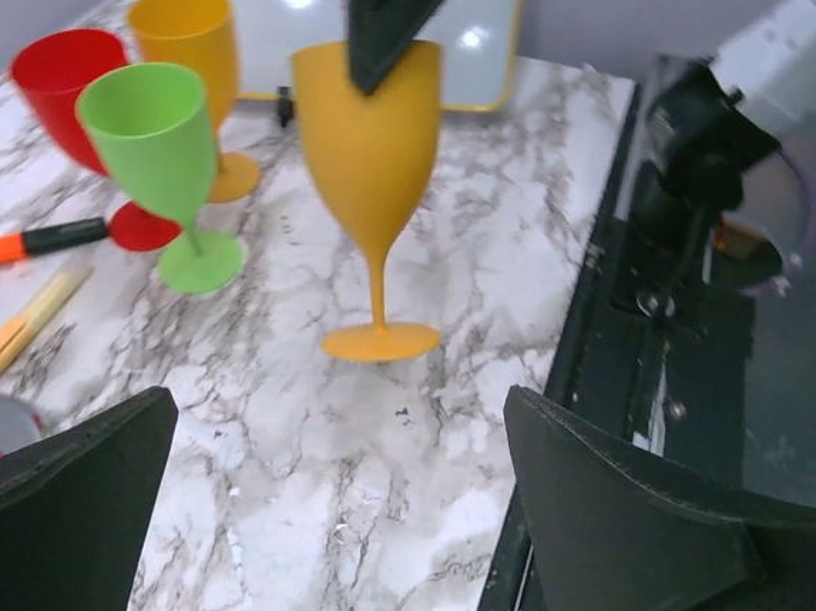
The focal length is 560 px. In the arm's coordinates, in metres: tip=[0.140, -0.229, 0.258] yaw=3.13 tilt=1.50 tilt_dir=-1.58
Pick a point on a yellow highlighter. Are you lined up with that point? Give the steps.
Yellow highlighter: pixel (0, 351)
Spot straight below the gripper: (362, 591)
Error right in the picture ~ -0.287 m
Error up in the picture ~ 0.171 m
Picture right, in the arm's axes = (cos(yaw), sin(yaw)) = (cos(3.13), sin(3.13)) = (-1.000, 0.012)
Picture up, in the arm's axes = (-sin(yaw), cos(yaw)) = (-0.012, -1.000)
Move = error right * picture right + error up * picture up = -0.287 * (-1.000, 0.012) + 0.171 * (-0.012, -1.000) = (0.285, -0.174) m
Target = tip + move = (0.140, -0.229) + (0.285, -0.174) = (0.425, -0.403) m
Distance to move = sqrt(0.285**2 + (-0.174)**2) = 0.334 m
Lined up (within 0.02 m)? 0.334 >= 0.02, so no
